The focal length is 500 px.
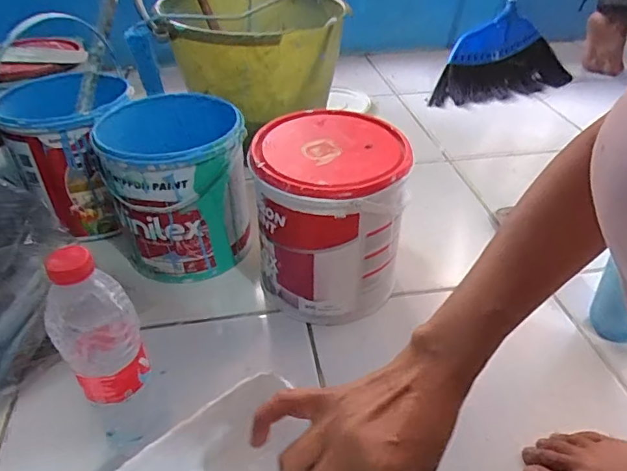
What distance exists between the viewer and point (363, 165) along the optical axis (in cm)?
52.1

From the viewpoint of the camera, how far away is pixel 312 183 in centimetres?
49.2

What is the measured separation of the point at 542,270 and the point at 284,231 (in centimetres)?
27.0

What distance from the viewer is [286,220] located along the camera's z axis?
523 mm

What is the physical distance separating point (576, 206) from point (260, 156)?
1.010 feet

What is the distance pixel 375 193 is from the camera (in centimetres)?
49.5

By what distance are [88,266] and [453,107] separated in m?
0.949

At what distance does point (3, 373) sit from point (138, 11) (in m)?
0.521

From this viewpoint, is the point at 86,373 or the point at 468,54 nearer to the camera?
the point at 86,373

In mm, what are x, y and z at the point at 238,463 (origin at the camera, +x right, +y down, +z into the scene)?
(-68, 206, 448)

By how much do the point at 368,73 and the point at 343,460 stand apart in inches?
44.33

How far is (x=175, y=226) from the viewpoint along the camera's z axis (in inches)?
23.70

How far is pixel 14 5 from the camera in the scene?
48.17 inches

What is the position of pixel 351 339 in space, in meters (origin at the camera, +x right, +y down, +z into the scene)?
(0.045, 0.125, 0.596)

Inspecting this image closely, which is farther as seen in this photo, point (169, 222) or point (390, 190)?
point (169, 222)

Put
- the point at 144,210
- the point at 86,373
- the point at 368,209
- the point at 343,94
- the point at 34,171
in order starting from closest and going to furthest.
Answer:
the point at 86,373
the point at 368,209
the point at 144,210
the point at 34,171
the point at 343,94

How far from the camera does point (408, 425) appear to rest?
0.958 ft

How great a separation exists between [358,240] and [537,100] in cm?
85.2

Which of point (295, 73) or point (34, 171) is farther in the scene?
point (295, 73)

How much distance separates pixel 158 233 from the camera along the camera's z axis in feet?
1.997

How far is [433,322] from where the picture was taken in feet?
1.104

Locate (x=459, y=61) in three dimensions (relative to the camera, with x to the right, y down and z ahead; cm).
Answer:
(35.2, -41.8, 119.1)

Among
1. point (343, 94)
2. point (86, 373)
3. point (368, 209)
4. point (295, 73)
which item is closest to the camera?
point (86, 373)
